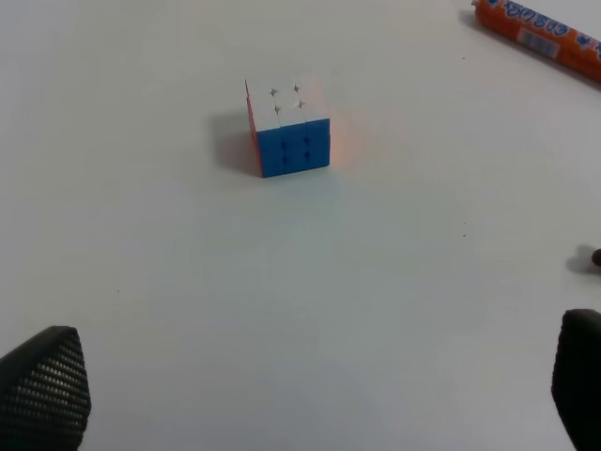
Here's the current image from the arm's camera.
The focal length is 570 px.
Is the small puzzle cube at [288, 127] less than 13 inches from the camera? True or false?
False
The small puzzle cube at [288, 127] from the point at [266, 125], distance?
Approx. 0.6 inches
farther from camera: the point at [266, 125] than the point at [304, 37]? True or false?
False
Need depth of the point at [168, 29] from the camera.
Approx. 21.5 inches
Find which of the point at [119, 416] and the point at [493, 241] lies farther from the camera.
The point at [493, 241]
